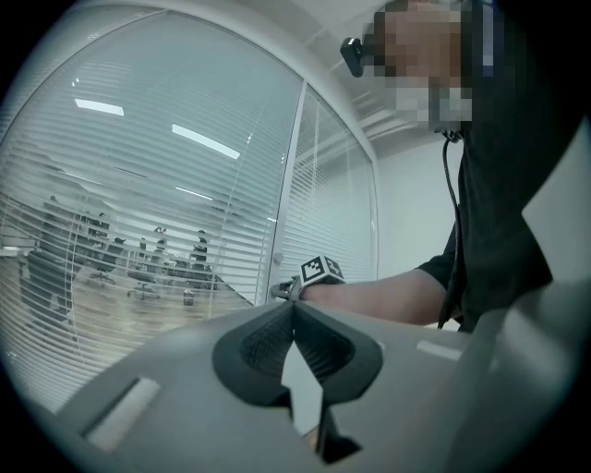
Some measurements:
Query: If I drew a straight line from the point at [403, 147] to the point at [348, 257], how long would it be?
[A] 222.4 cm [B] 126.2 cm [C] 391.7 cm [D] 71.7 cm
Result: [B]
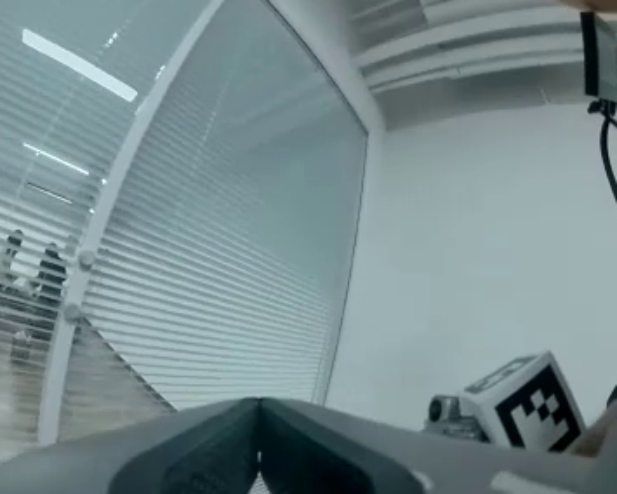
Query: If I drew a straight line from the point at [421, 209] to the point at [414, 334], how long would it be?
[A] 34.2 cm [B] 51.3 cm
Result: [B]
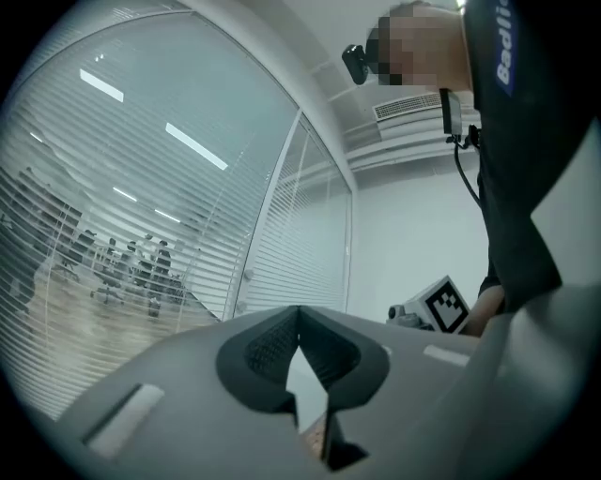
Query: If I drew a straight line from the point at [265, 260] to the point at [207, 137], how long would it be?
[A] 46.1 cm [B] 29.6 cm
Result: [A]
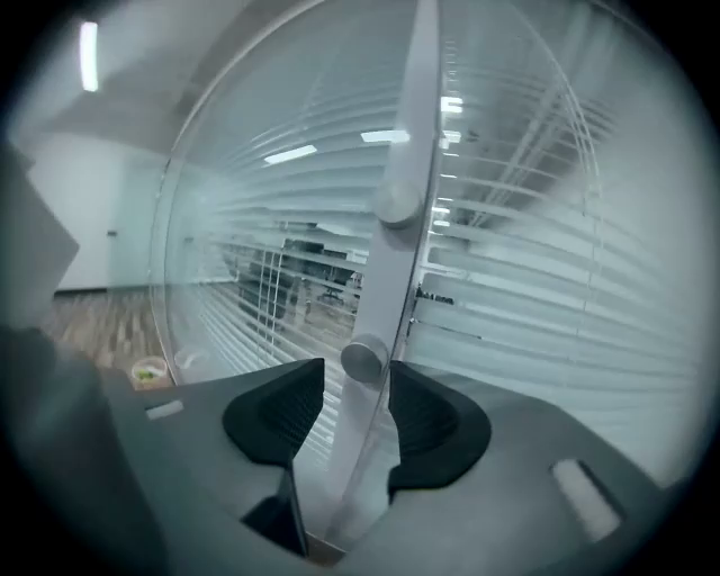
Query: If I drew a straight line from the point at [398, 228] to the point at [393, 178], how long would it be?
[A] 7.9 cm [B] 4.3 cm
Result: [B]
